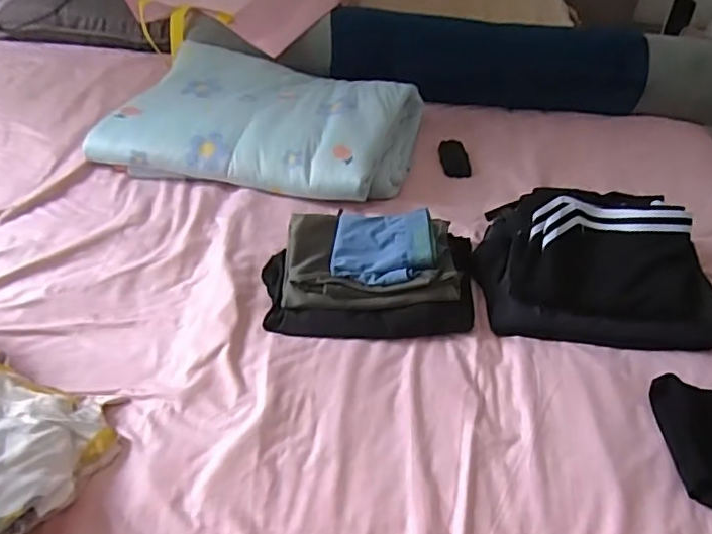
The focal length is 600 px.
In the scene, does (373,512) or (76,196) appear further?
(76,196)

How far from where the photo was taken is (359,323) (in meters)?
0.79

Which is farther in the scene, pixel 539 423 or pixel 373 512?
pixel 539 423

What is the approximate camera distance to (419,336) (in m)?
0.80

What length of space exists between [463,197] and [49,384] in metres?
0.69

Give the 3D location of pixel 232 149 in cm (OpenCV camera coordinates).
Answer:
(-20.2, -19.7, 104.2)

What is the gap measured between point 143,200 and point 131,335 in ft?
1.04

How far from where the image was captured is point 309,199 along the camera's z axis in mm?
1012

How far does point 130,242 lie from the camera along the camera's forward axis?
3.059 ft

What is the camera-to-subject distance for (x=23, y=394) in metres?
0.69

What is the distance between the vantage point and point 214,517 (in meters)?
0.60

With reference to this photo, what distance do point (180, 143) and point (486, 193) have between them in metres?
0.54

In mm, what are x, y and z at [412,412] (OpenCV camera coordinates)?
(68, 170, 696)

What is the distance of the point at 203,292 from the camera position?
844 millimetres

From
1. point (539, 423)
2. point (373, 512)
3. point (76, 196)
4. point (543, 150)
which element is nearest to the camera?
point (373, 512)

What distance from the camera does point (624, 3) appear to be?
1.80m

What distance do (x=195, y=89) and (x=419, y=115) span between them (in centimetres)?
43.6

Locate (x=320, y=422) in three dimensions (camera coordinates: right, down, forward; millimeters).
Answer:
(-37, 174, 679)

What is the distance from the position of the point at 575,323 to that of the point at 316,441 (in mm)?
379

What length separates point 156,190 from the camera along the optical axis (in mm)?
1061

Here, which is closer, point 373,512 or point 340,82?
point 373,512

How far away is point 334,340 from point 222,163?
0.42m

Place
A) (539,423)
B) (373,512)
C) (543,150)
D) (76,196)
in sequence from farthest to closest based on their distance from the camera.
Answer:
(543,150) → (76,196) → (539,423) → (373,512)
